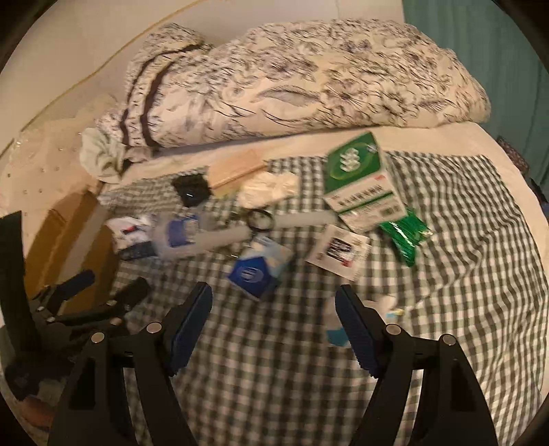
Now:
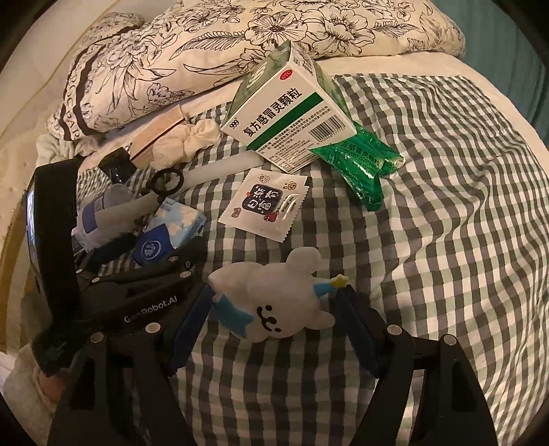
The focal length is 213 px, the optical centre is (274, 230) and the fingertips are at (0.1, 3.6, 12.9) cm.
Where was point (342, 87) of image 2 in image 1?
[394, 167]
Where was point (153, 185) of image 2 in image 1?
[248, 222]
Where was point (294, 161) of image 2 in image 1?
[363, 226]
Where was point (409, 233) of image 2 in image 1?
[429, 281]
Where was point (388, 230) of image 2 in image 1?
[417, 279]
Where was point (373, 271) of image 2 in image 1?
[406, 303]
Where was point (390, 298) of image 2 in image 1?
[415, 318]
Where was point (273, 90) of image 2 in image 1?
[366, 183]
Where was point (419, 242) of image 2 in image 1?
[433, 287]
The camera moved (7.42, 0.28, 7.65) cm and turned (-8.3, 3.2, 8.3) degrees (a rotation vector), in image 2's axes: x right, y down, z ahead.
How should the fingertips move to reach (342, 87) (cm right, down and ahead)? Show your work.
Match in image 1: (394, 167)
Lens distortion: too large to triangulate
Depth: about 19.7 cm
Right of the camera: about 7.9 cm
Down from the camera: about -16.5 cm
Offset = (right, down, depth) - fingertips = (7.9, -16.5, 19.7) - (0.1, 3.6, 12.9) = (7.8, -20.1, 6.8) cm
Would closing now pinch that exact spot? no
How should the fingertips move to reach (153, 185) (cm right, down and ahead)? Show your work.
Match in image 1: (248, 222)
Lens distortion: too large to triangulate
Depth: about 20.0 cm
Right of the camera: about -13.2 cm
Down from the camera: about -4.8 cm
Offset = (right, down, depth) - fingertips = (-13.2, -4.8, 20.0) - (0.1, 3.6, 12.9) = (-13.3, -8.4, 7.1) cm
Would closing now pinch that exact spot? no
